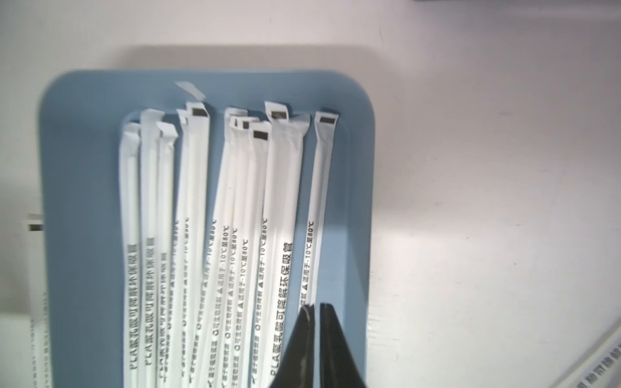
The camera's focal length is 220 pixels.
The horizontal and vertical correction to target the outermost straw @ (x=319, y=201) is 0.5 cm right and 1.7 cm up.
The distance from the camera to the outermost straw @ (x=319, y=201) is 14.7 cm.
